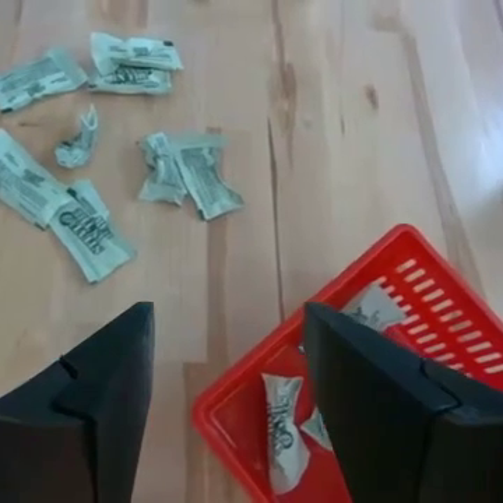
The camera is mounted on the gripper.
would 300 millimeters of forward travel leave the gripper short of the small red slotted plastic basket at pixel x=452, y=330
No
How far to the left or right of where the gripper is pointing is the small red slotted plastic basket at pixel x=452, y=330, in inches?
Right 5 inches
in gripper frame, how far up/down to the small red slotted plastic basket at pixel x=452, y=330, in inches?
Down 3 inches
